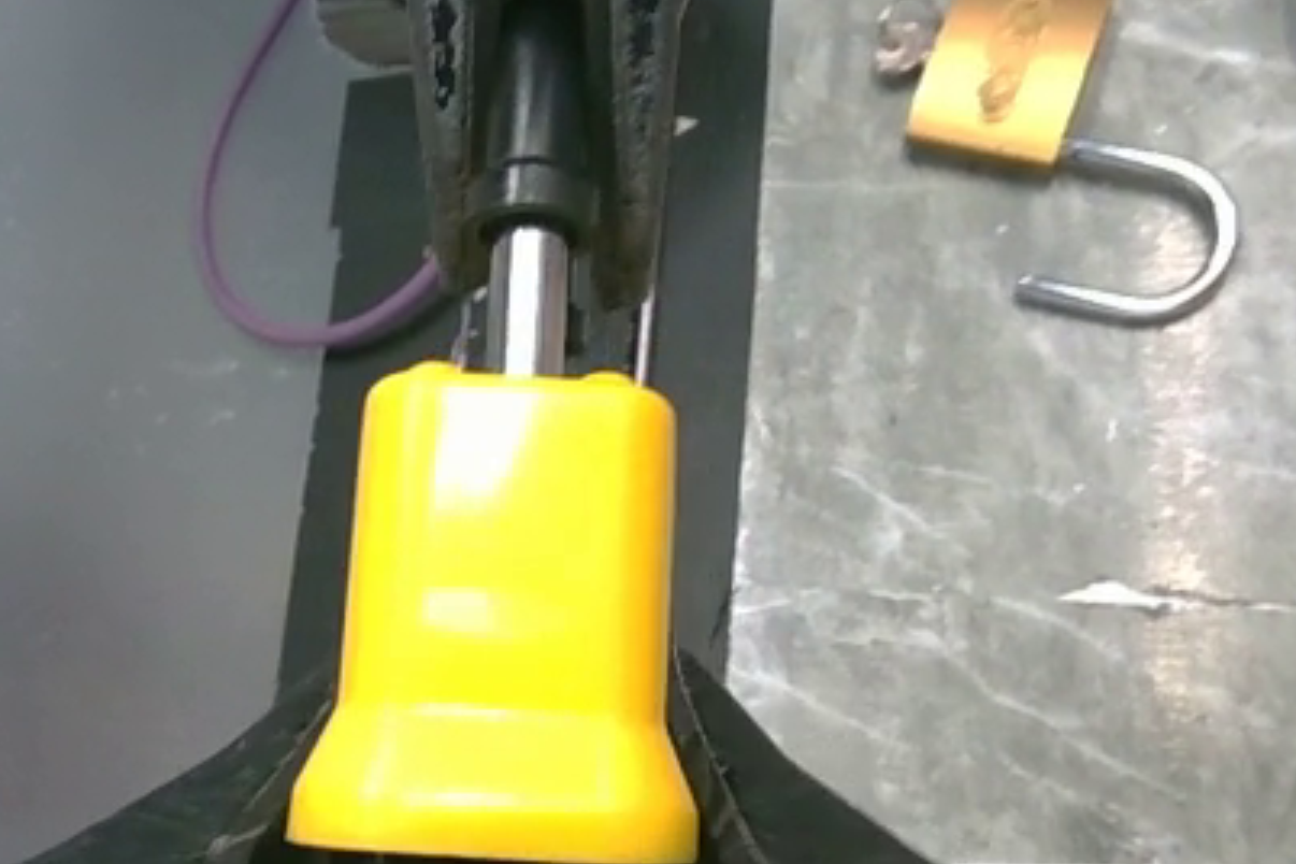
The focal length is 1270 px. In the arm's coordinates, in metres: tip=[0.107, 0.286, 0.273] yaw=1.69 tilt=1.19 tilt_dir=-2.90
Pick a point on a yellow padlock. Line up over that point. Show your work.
Yellow padlock: pixel (498, 723)
Spot straight below the gripper: (790, 825)
Error right in the image: about 0.019 m (measured parallel to the ground, though from here the point appears left of the landing spot)
Error up in the image: about -0.013 m (measured parallel to the ground, though from here the point appears above the landing spot)
Image right, in the arm's axes = (cos(yaw), sin(yaw)) = (cos(1.69), sin(1.69)) = (-0.119, 0.993)
Image up, in the arm's axes = (-sin(yaw), cos(yaw)) = (-0.993, -0.119)
Move = error right * image right + error up * image up = 0.019 * (-0.119, 0.993) + (-0.013) * (-0.993, -0.119) = (0.011, 0.020) m
Goal = tip + move = (0.107, 0.286) + (0.011, 0.020) = (0.118, 0.306) m
Distance to move = sqrt(0.011^2 + 0.020^2) = 0.023 m
Lined up before moving (within 0.02 m)? 0.023 >= 0.02, so no
